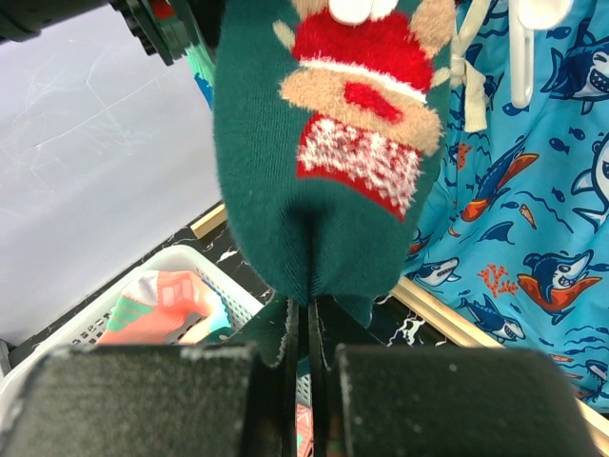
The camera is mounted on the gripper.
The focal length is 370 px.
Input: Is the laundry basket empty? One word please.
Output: No
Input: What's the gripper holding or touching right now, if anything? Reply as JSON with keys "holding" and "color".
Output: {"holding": "knitted fabric item with a fuzzy red, white and tan design", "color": "dark green"}
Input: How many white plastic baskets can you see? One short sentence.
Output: There is one white basket.
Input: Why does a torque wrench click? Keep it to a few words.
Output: To signal the set torque is reached
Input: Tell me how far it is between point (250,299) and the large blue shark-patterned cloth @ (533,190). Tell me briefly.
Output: They're about 11.4 inches apart.
